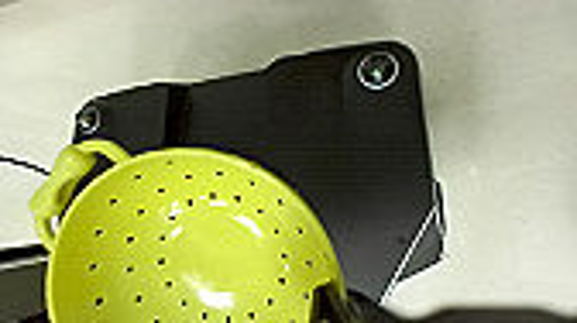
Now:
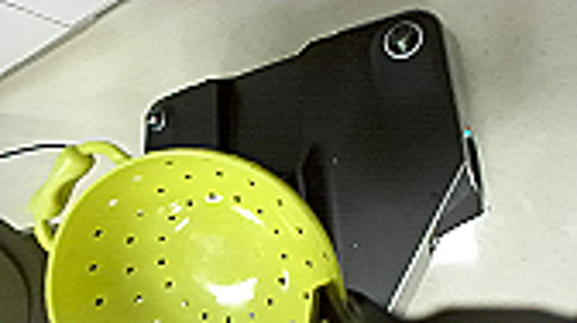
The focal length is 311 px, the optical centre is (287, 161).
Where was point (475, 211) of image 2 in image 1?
[433, 259]
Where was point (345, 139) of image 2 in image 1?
[309, 166]
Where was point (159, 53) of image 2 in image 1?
[105, 46]
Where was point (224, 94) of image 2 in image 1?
[176, 100]
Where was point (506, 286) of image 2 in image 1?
out of view
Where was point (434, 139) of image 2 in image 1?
[404, 177]
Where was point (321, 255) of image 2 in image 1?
moved
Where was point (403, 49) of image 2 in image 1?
[378, 79]
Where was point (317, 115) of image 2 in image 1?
[281, 136]
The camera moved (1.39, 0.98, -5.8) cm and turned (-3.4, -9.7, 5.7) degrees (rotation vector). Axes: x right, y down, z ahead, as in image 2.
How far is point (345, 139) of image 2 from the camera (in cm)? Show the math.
Match in image 1: (309, 166)
Lens distortion: small
With the camera's turn undone = (309, 166) rotated by (3.4, 9.7, -5.7) degrees = (363, 142)
Parallax in x = 363 - 345 = 18 px
Pixels from centre = 363 - 287 = 76 px
Depth = (focal length × move right - pixels from centre × move ahead) / parallax = (311 × 1.39 - 76 × (-5.8)) / 18 = (432.29 - (-440.8)) / 18 = 873.09 / 18 = 48.5 cm
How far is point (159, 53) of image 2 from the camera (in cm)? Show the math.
Match in image 1: (105, 46)
Lens distortion: small
With the camera's turn undone = (105, 46) rotated by (3.4, 9.7, -5.7) degrees = (156, 50)
Parallax in x = 156 - 159 = -3 px, too small to triangulate
Depth ≈ 113.0 cm
